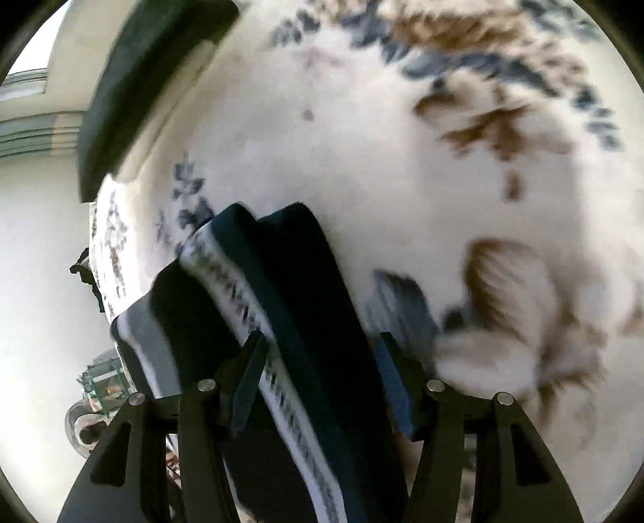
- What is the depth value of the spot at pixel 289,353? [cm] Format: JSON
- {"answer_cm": 10}
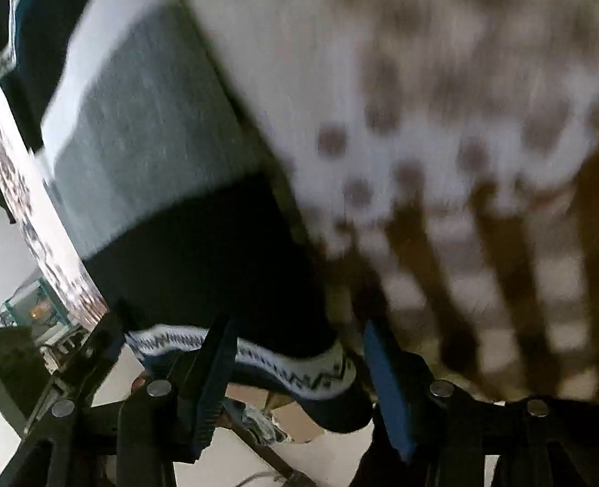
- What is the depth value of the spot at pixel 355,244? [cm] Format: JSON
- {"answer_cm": 9}
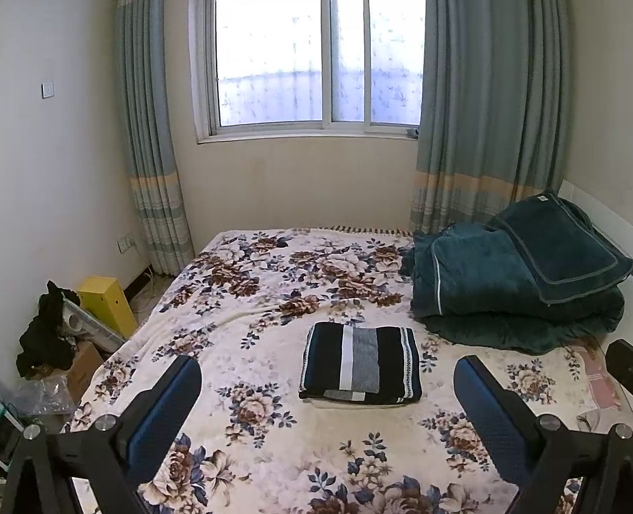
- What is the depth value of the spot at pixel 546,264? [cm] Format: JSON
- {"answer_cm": 80}
